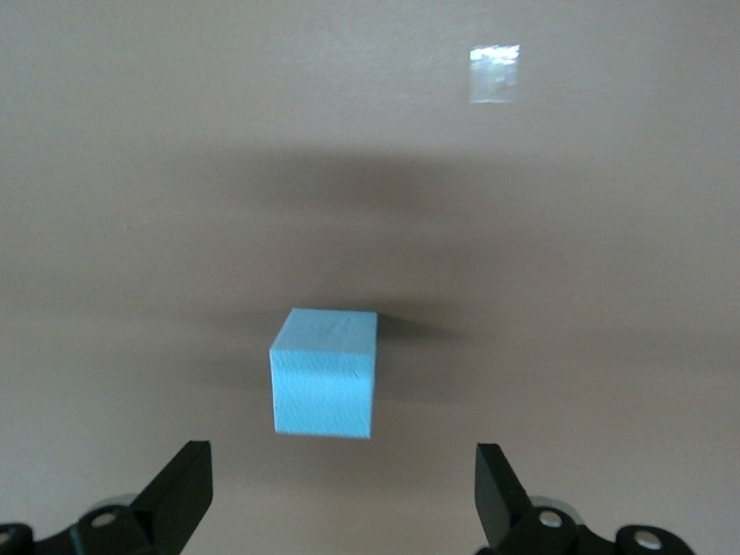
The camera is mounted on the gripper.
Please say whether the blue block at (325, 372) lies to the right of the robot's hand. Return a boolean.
false

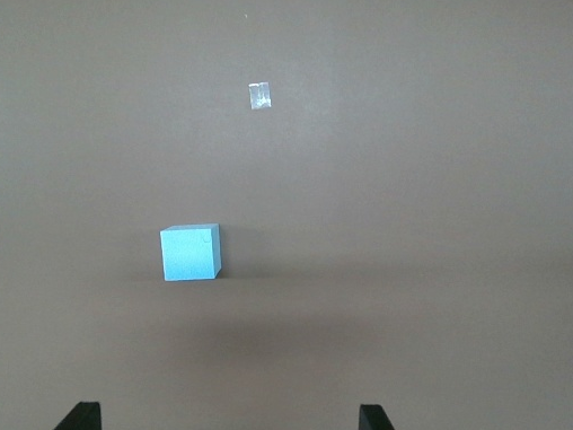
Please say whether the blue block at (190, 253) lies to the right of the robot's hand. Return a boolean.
false

